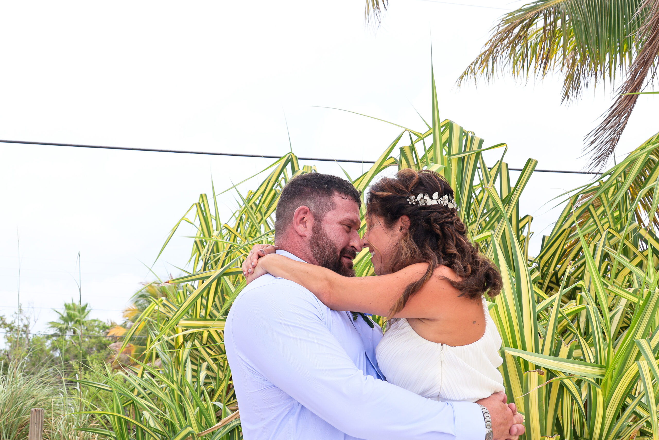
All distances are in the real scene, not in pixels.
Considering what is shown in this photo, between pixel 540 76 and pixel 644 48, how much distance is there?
3.60 meters

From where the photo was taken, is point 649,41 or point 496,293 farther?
point 649,41

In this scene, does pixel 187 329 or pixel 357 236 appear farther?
pixel 187 329

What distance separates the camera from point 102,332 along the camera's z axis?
57.8 ft

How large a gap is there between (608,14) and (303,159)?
12.8ft

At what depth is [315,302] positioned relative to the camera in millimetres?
1026

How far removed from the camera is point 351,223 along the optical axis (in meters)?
1.29

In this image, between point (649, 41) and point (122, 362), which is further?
point (122, 362)

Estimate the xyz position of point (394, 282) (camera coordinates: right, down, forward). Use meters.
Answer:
(0.15, 0.14, 1.06)

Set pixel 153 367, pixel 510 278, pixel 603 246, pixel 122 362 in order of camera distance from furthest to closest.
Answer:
pixel 122 362 > pixel 153 367 > pixel 603 246 > pixel 510 278

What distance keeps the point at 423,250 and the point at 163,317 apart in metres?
2.61

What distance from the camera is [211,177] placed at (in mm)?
2721

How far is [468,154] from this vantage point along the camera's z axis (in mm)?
1903

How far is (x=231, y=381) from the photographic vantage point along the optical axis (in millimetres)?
2090

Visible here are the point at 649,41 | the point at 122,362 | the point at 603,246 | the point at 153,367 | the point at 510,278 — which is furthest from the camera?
the point at 122,362

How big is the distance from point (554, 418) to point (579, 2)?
498 centimetres

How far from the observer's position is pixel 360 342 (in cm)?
119

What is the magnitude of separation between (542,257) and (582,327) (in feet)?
1.77

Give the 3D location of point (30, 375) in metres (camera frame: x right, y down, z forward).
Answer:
(-3.11, 1.62, 4.77)

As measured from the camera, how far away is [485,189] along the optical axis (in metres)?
1.89

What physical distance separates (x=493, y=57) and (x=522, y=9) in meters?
0.69

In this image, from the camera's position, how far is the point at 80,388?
164 inches

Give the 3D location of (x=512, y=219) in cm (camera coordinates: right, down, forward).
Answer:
(77, 0, 193)
